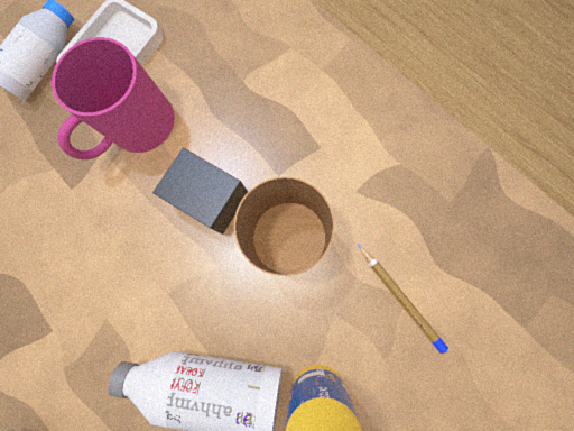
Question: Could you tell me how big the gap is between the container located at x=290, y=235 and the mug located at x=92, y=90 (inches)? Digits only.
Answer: 5.8

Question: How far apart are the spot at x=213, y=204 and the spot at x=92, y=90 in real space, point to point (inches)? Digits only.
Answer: 7.6

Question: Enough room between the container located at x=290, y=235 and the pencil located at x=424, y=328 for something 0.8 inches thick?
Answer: Yes.

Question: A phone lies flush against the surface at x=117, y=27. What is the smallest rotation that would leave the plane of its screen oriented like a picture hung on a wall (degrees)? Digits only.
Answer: 90

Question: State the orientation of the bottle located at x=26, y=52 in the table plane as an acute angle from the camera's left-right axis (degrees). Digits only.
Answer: 60

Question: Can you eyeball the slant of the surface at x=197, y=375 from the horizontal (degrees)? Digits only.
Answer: 44

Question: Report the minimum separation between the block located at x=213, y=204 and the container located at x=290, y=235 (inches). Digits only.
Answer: 0.9

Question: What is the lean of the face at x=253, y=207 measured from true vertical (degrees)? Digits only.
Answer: 1

